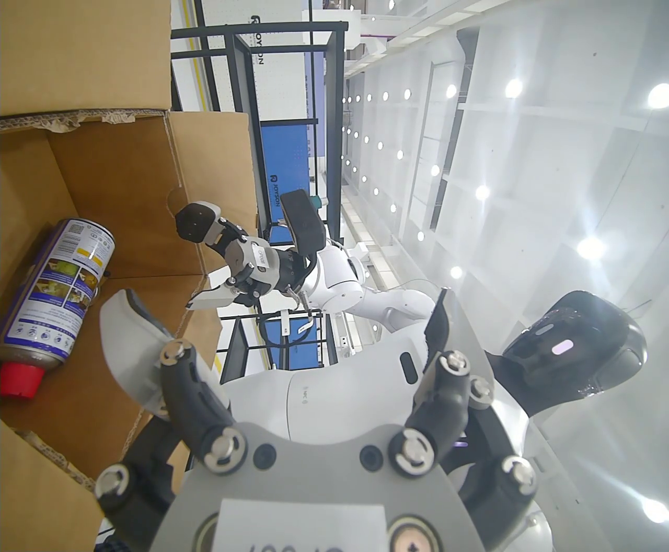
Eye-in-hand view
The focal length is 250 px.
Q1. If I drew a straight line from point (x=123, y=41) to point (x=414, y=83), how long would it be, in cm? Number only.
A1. 644.9

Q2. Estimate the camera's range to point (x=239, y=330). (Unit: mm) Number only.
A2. 1839

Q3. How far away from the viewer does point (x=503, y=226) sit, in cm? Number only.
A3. 387.8

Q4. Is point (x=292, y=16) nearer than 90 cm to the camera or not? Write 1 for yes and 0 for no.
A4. 0

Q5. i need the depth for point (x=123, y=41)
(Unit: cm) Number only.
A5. 17.2

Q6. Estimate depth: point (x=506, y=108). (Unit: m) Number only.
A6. 3.518

